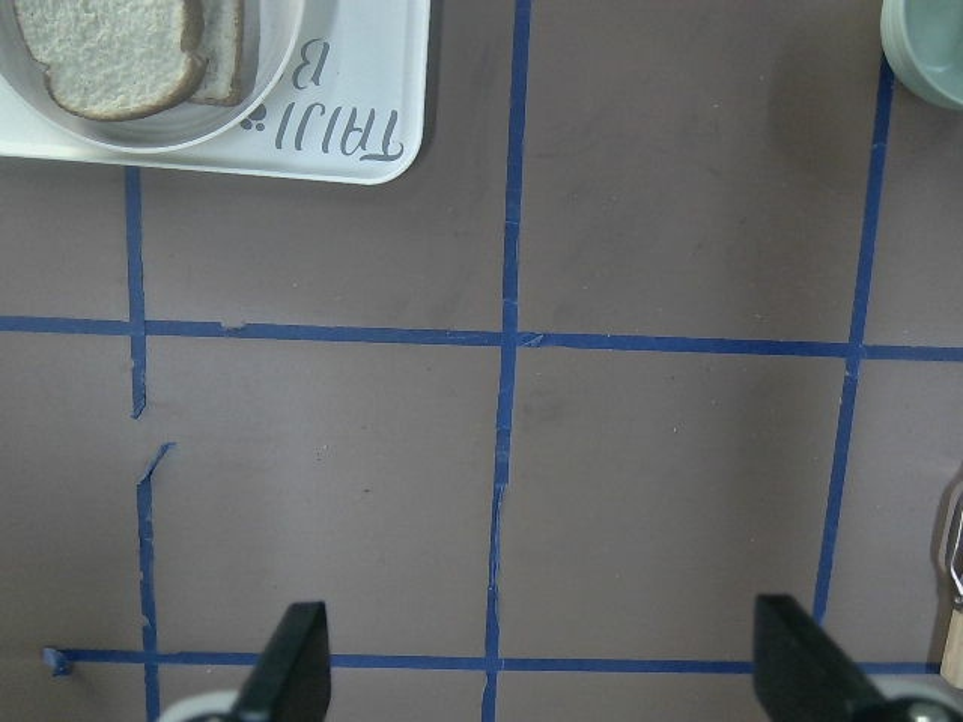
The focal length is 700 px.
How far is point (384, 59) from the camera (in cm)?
43.4
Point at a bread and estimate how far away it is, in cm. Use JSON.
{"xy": [107, 53], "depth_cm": 39.8}
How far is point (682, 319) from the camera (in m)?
0.469
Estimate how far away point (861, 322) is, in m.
0.473
